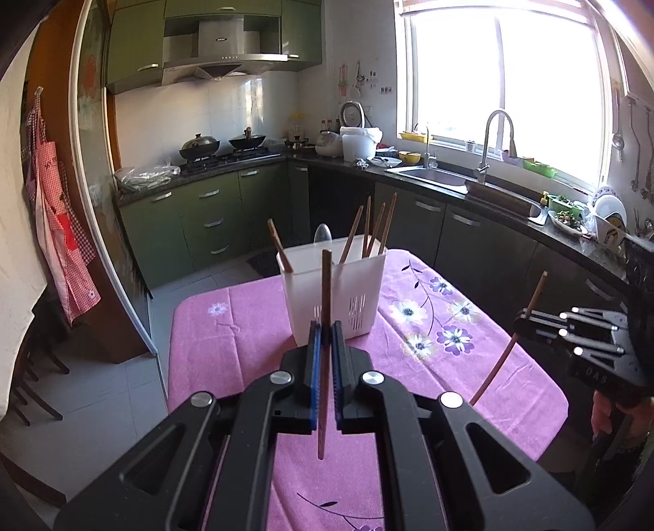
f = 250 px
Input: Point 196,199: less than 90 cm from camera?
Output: No.
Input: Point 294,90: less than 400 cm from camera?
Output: Yes.
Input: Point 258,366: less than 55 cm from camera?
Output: Yes.
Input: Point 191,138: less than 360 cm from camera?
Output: Yes.
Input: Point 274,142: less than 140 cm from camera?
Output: No.
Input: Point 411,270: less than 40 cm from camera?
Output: No.
